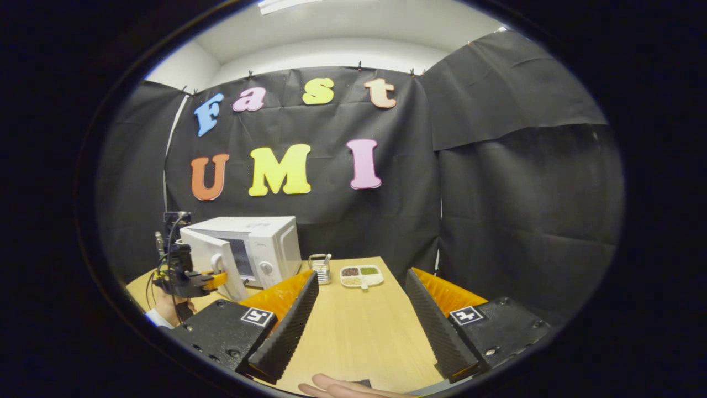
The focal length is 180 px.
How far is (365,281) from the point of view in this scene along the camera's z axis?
0.59m

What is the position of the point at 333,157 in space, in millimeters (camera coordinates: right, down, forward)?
(-119, -274, 920)

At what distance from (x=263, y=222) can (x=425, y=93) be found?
4.281 ft

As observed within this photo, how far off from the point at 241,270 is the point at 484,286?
41.86 inches

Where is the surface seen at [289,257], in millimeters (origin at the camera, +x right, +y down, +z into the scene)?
(-246, 227, 591)

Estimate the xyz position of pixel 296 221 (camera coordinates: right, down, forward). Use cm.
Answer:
(-31.5, 11.2, 90.5)

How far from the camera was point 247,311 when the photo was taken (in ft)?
0.21

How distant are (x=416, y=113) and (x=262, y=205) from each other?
1115 millimetres

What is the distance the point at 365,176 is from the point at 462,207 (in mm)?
540

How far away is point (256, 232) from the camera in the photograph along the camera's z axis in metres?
0.47

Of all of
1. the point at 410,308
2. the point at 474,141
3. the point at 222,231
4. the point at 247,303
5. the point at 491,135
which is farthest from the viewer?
the point at 474,141

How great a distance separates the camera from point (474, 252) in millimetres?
687

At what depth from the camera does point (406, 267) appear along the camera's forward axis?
98.3 centimetres

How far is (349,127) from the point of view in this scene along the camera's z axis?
0.92 meters

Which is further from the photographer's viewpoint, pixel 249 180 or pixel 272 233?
pixel 249 180

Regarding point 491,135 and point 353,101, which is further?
point 353,101

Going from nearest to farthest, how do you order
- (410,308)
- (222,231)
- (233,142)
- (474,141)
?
1. (410,308)
2. (222,231)
3. (474,141)
4. (233,142)

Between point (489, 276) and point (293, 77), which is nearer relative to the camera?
point (489, 276)

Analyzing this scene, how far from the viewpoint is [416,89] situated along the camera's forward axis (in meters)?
0.94

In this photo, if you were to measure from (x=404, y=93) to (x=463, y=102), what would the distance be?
42.8cm

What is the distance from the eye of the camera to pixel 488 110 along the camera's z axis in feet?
1.73

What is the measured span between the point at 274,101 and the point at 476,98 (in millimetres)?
1147

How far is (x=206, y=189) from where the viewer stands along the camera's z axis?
2.515 feet
